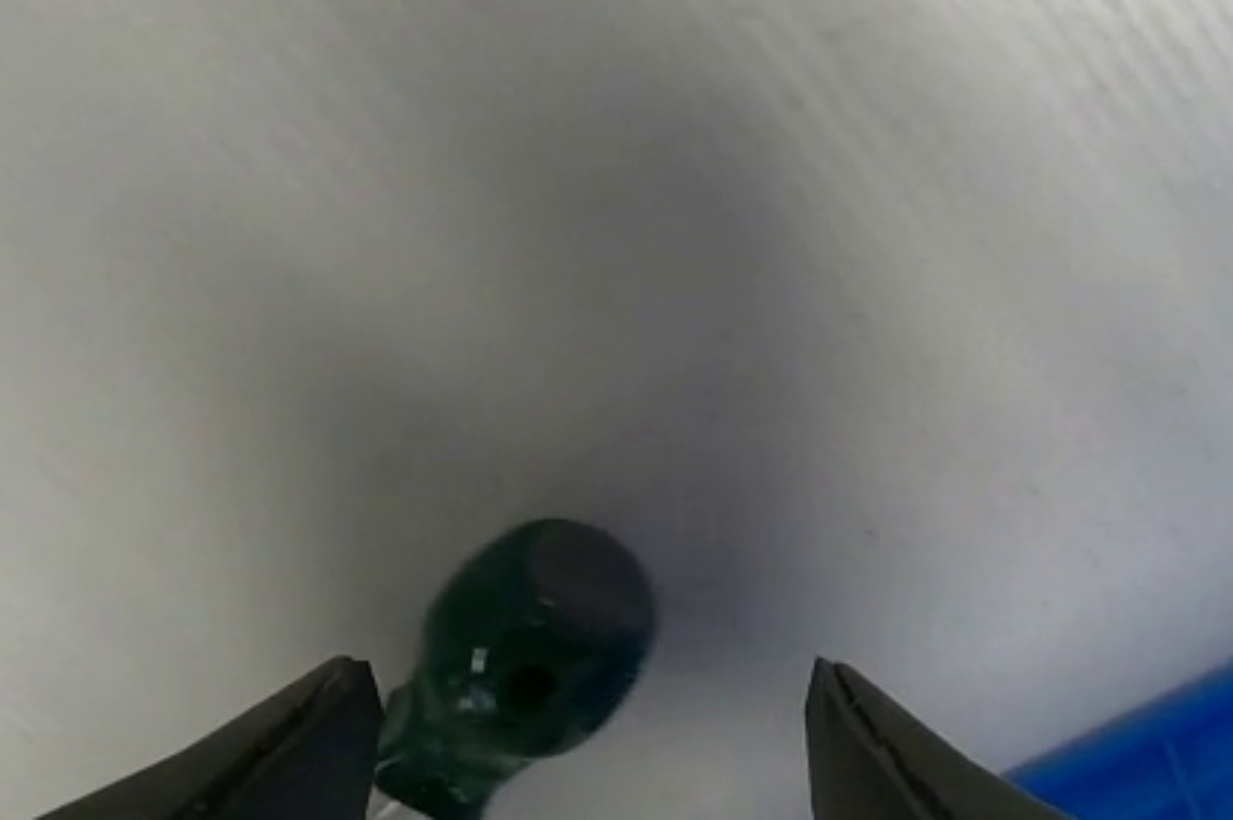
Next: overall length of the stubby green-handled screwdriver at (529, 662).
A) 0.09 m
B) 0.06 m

B

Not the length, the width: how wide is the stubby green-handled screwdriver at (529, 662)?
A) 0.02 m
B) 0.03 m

B

